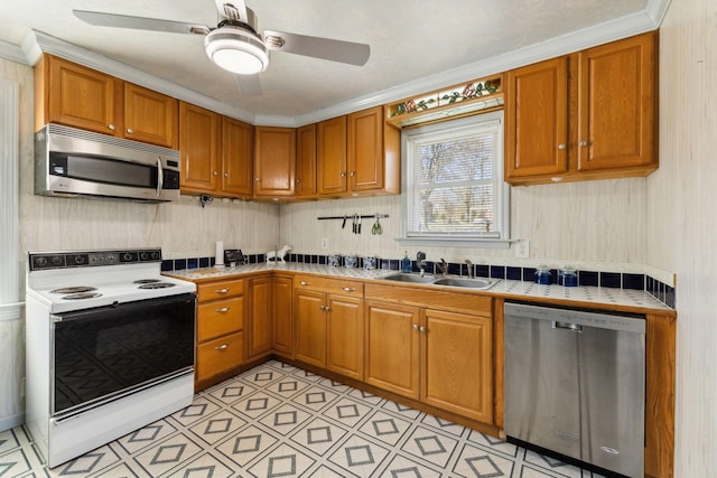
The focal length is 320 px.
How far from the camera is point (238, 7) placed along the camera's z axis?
1.25 meters

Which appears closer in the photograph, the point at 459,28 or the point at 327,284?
the point at 459,28

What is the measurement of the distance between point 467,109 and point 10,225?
329 centimetres

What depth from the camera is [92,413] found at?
186 cm

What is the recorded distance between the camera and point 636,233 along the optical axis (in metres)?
2.01

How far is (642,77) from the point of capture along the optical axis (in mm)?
1750

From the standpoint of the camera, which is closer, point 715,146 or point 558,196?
point 715,146

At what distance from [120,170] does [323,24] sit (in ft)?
5.64

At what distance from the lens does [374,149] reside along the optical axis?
2.84 m

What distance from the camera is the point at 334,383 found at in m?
2.73

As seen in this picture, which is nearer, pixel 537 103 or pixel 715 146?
pixel 715 146

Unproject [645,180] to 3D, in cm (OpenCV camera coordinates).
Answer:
(178, -36, 198)

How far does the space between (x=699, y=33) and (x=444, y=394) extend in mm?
2177

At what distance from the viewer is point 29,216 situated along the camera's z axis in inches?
84.9

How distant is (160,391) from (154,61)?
230 centimetres

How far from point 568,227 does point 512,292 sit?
2.38ft

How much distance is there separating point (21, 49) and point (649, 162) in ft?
12.7

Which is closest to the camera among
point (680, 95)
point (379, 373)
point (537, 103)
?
point (680, 95)

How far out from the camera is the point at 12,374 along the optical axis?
212cm

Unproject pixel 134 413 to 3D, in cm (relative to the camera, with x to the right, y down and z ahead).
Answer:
(-142, 111, 204)

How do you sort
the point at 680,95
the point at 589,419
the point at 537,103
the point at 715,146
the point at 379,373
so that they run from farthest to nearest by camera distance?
the point at 379,373 → the point at 537,103 → the point at 589,419 → the point at 680,95 → the point at 715,146

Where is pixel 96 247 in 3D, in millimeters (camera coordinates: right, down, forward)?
(-1984, 68, 2432)

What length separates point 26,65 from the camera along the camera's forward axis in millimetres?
2156
